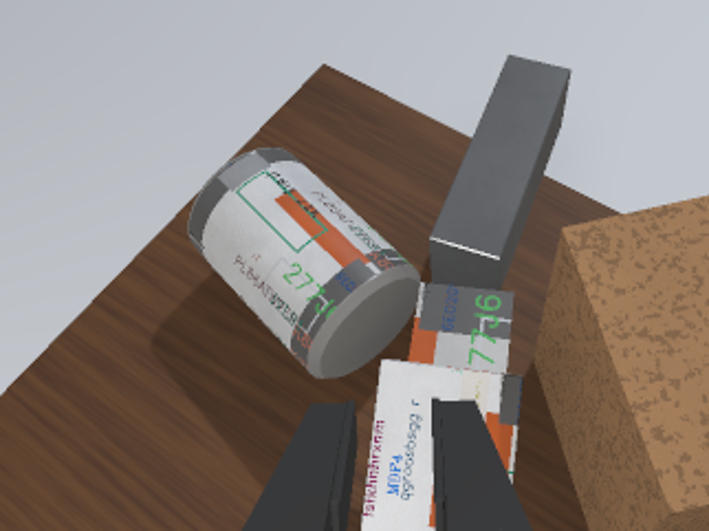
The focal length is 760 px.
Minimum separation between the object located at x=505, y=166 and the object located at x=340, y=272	0.6 inches
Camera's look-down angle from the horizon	60°
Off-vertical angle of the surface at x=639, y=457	1°
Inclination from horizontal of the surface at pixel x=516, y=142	0°
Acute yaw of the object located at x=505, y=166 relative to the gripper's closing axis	68°
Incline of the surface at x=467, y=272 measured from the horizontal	90°
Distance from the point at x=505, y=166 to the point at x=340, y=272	4.4 inches
